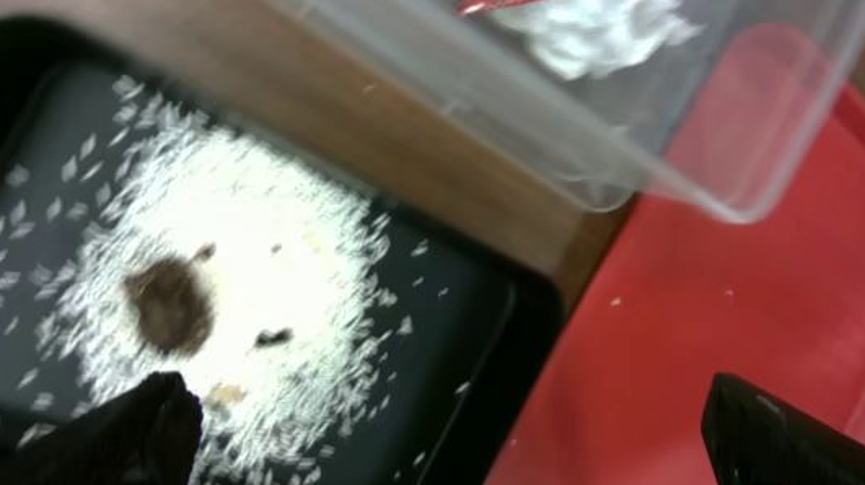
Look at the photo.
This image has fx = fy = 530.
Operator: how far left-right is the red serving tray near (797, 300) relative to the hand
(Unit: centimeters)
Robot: 24.7 cm to the right
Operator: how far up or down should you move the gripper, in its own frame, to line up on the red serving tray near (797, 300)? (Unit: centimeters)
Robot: 14.9 cm down
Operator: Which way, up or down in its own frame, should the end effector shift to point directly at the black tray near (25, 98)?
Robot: up
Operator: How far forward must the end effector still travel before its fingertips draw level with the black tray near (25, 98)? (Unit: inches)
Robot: 5.5 in
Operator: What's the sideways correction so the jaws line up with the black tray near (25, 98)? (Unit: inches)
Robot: 6.8 in to the left
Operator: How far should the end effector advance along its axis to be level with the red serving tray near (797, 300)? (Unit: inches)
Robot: 9.4 in
